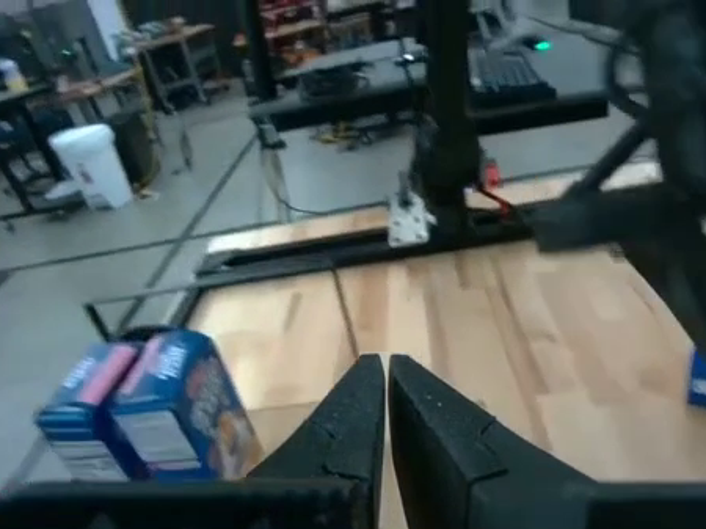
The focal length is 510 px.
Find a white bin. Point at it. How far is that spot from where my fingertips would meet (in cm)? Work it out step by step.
Where the fingertips would meet: at (385, 376), depth ≈ 11.0 cm
White bin: at (80, 143), depth ≈ 385.8 cm
Ahead = object depth − fingertip depth = 385.8 − 11.0 = 374.8 cm
Right of the fingertips ≈ -198.0 cm
Down from the fingertips ≈ -111.8 cm
Distance = √(ahead² + right² + down²) = √(374.8² + (-198.0)² + (-111.8)²) = 438.4 cm
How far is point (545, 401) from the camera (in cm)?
44.5
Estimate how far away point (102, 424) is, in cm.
30.7
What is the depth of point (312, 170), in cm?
389.4
